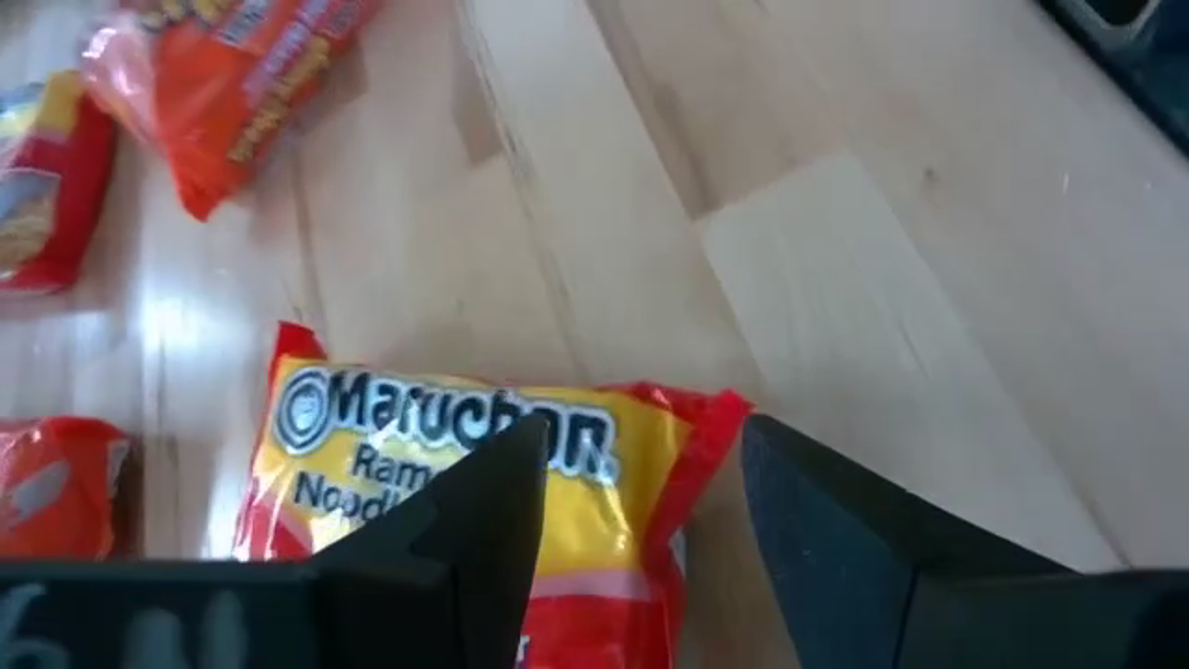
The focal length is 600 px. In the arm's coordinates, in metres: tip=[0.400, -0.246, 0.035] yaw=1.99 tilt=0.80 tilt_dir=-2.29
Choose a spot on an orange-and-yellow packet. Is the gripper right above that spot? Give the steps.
Orange-and-yellow packet: pixel (623, 530)
Where the gripper would land: (676, 456)
Offset right in the image ≈ -0.010 m
Offset up in the image ≈ -0.014 m
Image right, in the arm's axes = (cos(yaw), sin(yaw)) = (cos(1.99), sin(1.99)) = (-0.407, 0.913)
Image up, in the arm's axes = (-sin(yaw), cos(yaw)) = (-0.913, -0.407)
Move = offset right * image right + offset up * image up = -0.010 * (-0.407, 0.913) + (-0.014) * (-0.913, -0.407) = (0.017, -0.003) m
New position = tip + move = (0.400, -0.246) + (0.017, -0.003) = (0.417, -0.249) m
Distance to move = sqrt(0.017^2 + (-0.003)^2) = 0.017 m
Lined up (within 0.02 m)? 0.017 < 0.02, so yes
